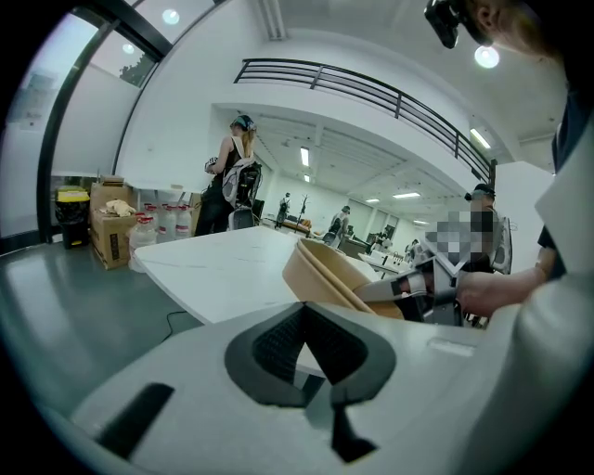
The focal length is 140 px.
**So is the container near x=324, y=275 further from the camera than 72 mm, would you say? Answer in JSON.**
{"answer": true}

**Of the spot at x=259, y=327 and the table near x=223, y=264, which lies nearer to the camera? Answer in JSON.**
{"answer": "spot at x=259, y=327"}

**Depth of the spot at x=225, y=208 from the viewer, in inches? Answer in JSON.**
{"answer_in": 46.5}

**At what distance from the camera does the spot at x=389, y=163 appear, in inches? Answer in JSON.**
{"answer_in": 107.1}

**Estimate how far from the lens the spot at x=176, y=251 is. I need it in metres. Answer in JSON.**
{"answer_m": 0.280}

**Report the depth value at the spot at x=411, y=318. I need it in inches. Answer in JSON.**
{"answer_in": 6.0}

